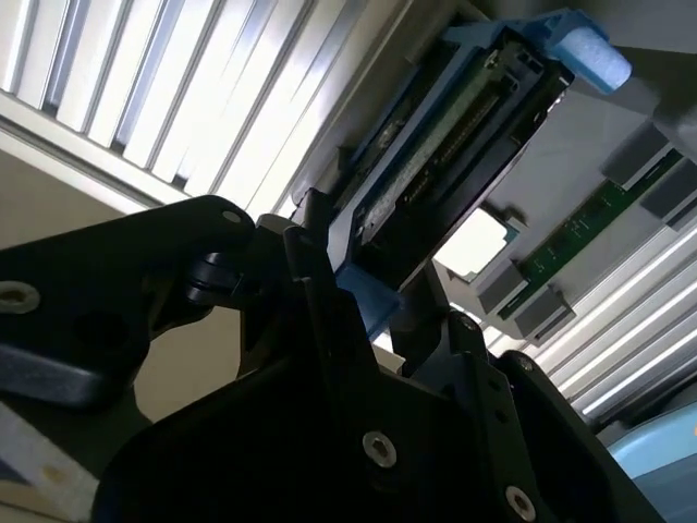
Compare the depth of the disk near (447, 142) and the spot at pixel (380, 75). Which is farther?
The spot at pixel (380, 75).
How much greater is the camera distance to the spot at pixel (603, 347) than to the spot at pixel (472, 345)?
0.222 meters.
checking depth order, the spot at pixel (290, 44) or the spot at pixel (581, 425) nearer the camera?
The spot at pixel (581, 425).
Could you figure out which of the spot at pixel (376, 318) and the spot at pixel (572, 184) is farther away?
The spot at pixel (572, 184).
